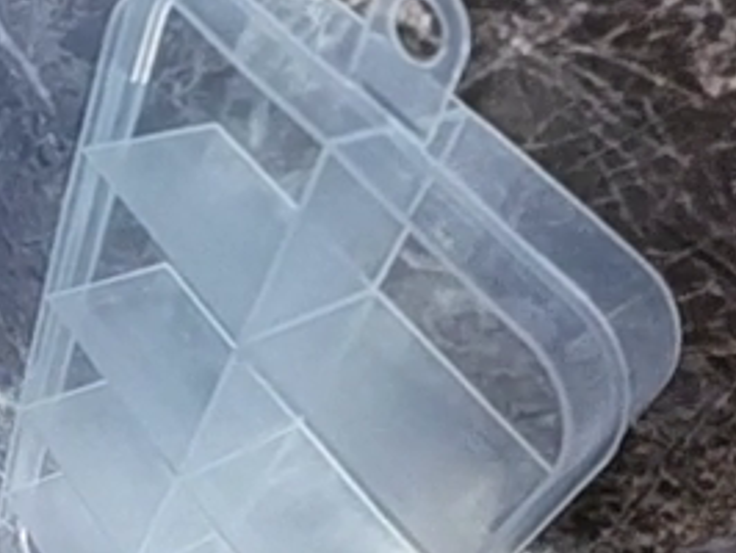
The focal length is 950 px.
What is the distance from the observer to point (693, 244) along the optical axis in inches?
3.10

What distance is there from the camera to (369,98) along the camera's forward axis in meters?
0.10

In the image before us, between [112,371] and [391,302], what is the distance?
0.07m

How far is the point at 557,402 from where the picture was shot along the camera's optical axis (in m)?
0.09

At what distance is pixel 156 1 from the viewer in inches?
4.66

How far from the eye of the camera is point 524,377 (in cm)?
9.4

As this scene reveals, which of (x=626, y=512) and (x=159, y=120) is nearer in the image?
(x=626, y=512)

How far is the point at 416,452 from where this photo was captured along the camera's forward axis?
0.11 m

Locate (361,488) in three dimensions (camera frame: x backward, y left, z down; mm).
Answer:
(-116, 0, 26)

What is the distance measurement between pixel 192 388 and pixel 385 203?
0.05 m

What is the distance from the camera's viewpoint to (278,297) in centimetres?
11.7

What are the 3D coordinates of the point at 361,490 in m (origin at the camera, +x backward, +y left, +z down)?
(-0.116, 0.000, 0.027)

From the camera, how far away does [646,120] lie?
7.9 centimetres

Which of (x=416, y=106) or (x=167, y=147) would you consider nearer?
(x=416, y=106)

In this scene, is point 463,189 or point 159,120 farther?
point 159,120

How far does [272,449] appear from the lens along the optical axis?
0.13 meters

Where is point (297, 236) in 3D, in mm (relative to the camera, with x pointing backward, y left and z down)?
(-112, 8, -5)

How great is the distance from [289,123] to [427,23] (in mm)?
23

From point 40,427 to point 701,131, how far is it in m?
0.14

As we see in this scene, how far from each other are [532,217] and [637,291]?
12 mm

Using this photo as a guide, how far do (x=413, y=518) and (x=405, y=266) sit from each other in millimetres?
32
